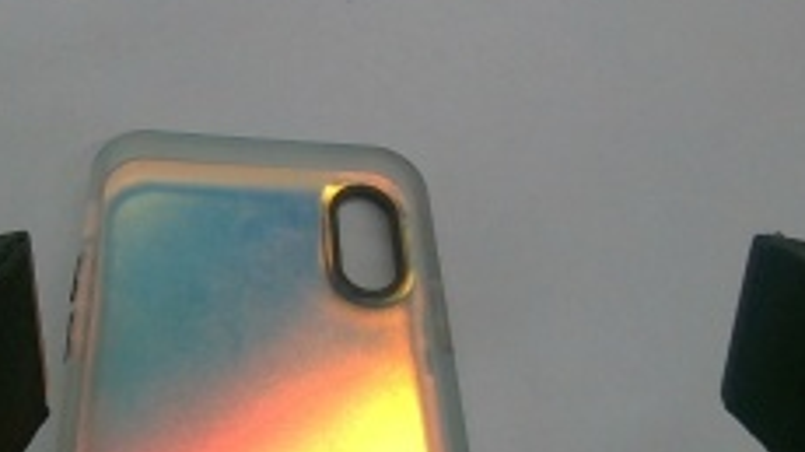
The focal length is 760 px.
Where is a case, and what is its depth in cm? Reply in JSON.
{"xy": [264, 450], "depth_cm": 15.0}
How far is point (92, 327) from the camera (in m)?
0.154
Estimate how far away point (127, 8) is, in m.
0.195
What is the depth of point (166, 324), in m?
0.158
